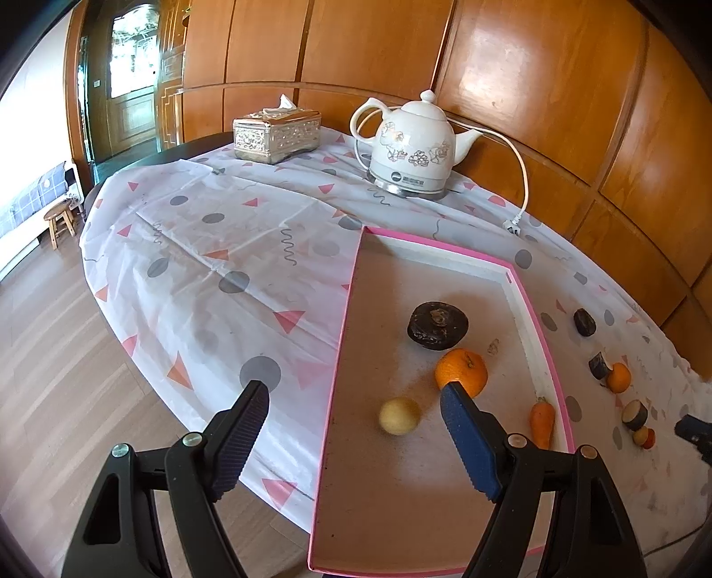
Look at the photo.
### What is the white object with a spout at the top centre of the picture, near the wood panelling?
a floral electric kettle

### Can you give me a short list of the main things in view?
kettle, tissue box, shallow box, produce, tablecloth, gripper

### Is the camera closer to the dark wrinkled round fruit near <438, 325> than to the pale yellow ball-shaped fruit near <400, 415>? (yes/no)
no

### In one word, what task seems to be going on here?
sorting

